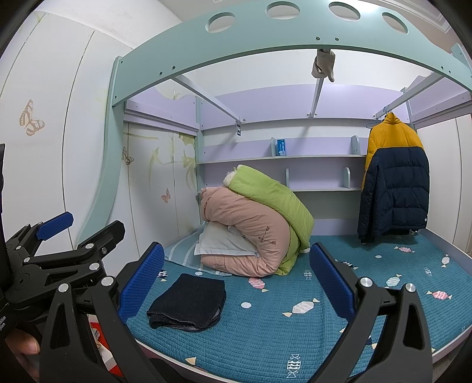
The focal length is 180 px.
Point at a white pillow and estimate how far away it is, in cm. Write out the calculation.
Location: (217, 239)
Opposite edges: (226, 255), (227, 226)
Apparent span = sqrt((227 - 226)^2 + (255 - 226)^2) = 29 px
Real span ≈ 15.2 cm
Distance from the camera = focal length * real span / apparent span = 180 * 15.2 / 29 = 94.3 cm
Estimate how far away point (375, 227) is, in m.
0.831
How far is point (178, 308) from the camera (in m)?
0.542
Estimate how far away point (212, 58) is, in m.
0.452
